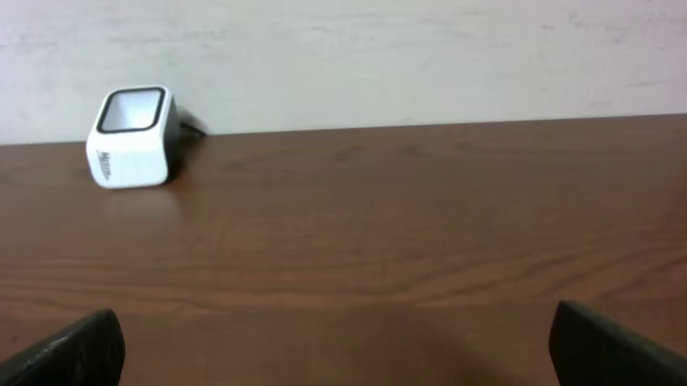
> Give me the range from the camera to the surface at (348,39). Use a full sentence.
From the viewpoint of this photo, the surface at (348,39) is 55.8 cm away.
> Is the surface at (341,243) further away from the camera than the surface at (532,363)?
Yes.
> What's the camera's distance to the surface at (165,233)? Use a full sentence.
In camera coordinates, the surface at (165,233) has a depth of 41.2 cm.
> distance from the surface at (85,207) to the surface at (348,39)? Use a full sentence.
distance from the surface at (85,207) to the surface at (348,39) is roughly 38.2 cm
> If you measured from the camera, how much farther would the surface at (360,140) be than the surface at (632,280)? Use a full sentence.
The front-to-back separation from the surface at (632,280) back to the surface at (360,140) is 25.1 cm.
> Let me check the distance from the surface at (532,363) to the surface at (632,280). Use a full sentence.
The actual distance between the surface at (532,363) and the surface at (632,280) is close to 12.7 cm.
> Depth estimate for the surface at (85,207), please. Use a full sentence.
From the viewpoint of this photo, the surface at (85,207) is 45.9 cm away.
